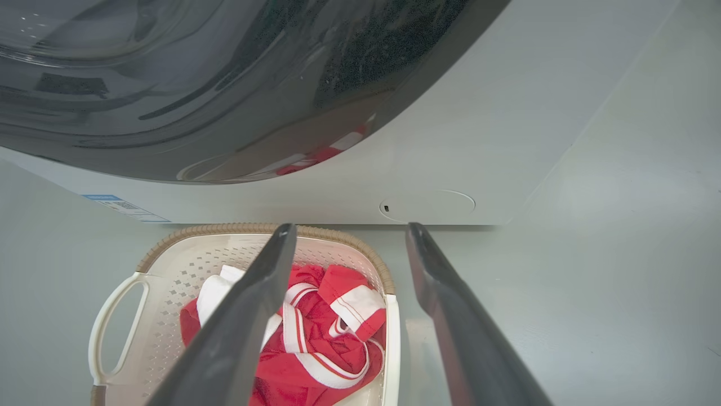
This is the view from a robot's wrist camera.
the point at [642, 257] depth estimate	322 mm
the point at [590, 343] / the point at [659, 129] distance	332 mm
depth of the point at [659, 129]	377 mm
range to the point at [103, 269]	439 mm
